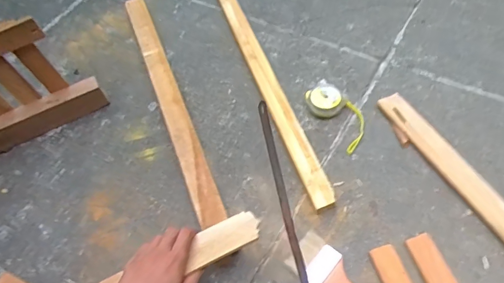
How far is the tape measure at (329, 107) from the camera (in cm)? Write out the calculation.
Opposite edges: (308, 90), (358, 146)
Physical size ≈ 14.1 cm
Size in pixels = √((358 − 308)² + (146 − 90)²) = 75 px
Focal length ≈ 380 px
Distance from the camera = focal length × physical size ÷ size in pixels = 380 × 14.1 ÷ 75 = 71.4 cm
